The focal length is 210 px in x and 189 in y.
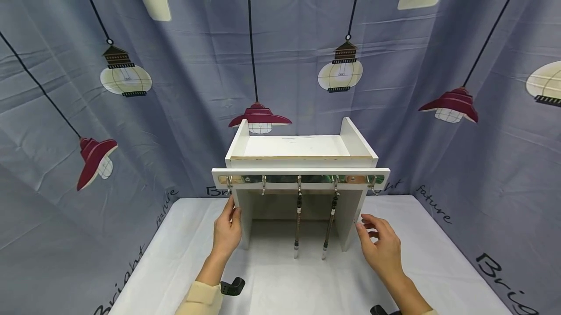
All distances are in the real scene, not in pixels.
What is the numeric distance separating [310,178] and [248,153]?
23.1 cm

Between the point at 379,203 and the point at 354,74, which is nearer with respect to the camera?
the point at 354,74

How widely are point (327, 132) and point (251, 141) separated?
0.252m

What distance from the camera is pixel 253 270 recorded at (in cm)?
61.2

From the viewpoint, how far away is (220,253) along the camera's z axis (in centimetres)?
46.4

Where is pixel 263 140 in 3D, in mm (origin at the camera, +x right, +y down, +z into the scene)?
(-35, -64, 680)

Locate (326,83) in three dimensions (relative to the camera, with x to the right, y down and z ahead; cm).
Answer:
(14.7, -23.1, 58.0)

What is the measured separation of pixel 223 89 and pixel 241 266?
1.924ft

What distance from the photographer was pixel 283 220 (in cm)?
77.9

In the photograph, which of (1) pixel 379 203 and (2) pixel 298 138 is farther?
(1) pixel 379 203

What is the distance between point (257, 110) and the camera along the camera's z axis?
0.642 meters

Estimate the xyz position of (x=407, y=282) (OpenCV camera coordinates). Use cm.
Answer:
(26.1, 27.1, 40.5)

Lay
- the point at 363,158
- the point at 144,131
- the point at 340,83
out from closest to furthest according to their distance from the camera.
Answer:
the point at 363,158, the point at 340,83, the point at 144,131

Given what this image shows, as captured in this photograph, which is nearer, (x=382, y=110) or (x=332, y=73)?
(x=332, y=73)

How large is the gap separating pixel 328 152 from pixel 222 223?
354mm

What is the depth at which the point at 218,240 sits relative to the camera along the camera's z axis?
0.483 m

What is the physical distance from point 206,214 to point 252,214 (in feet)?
0.606

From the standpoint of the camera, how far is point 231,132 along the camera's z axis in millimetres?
669

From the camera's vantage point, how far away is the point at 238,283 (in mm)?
463

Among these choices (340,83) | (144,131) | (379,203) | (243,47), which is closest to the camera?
(243,47)

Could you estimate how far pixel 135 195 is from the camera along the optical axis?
615mm

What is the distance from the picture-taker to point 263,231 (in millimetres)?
733

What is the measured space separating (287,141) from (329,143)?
134 mm
